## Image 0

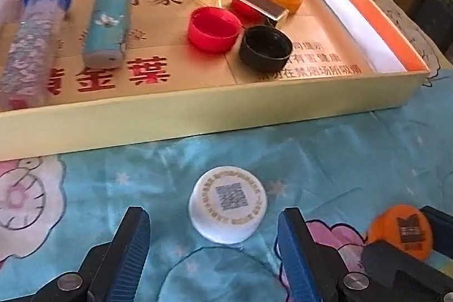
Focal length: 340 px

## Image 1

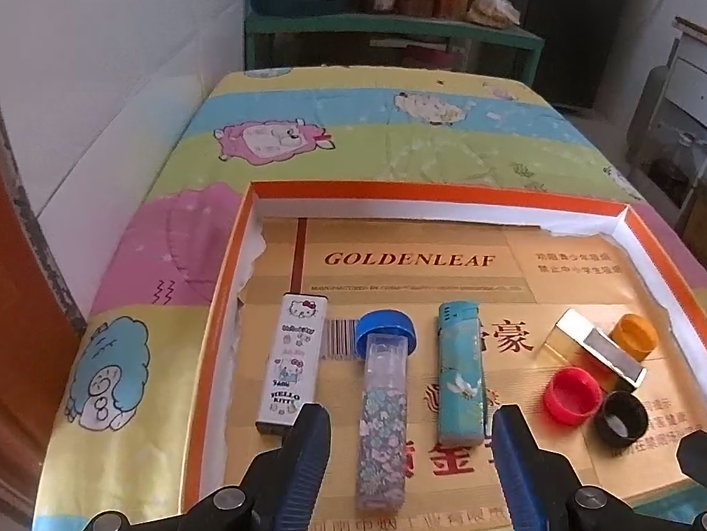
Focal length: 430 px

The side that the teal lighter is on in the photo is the right.
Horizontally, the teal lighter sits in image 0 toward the left.
